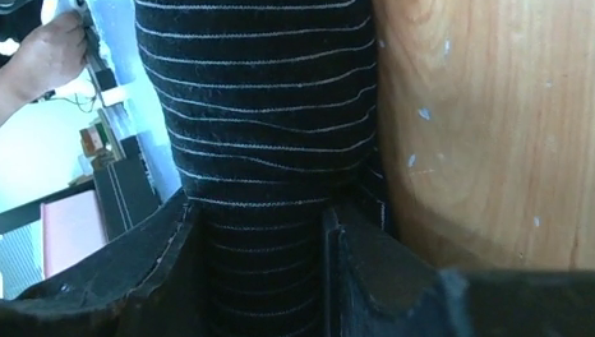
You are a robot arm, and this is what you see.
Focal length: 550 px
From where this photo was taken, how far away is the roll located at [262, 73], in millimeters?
Depth: 102 millimeters.
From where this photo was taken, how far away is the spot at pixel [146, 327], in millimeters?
Depth: 81 millimeters.
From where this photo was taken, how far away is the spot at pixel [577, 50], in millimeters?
Depth: 67 millimeters.
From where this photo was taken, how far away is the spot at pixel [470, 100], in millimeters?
Depth: 89 millimeters.
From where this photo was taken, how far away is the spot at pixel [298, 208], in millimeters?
Depth: 115 millimeters.
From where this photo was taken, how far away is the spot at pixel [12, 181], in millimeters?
Depth: 1780 millimeters.
